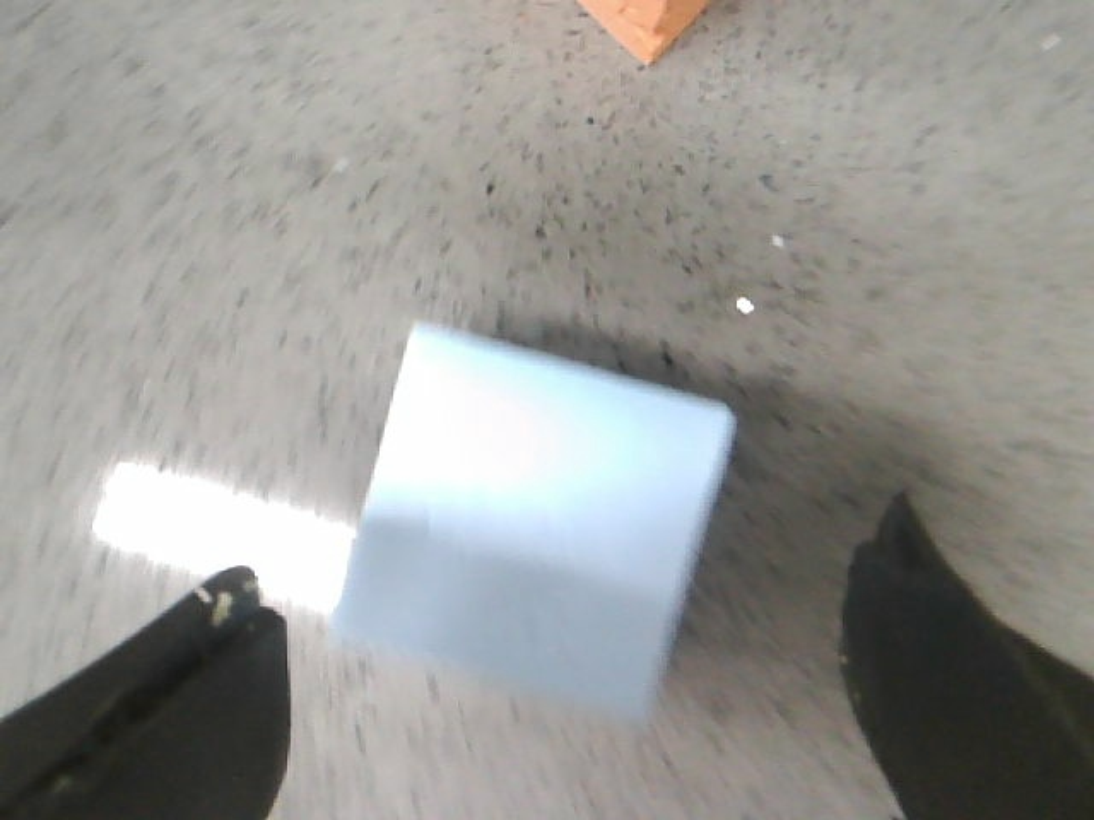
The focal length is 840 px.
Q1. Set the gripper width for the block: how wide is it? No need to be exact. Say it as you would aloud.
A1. six centimetres

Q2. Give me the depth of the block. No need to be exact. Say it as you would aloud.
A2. fourteen centimetres

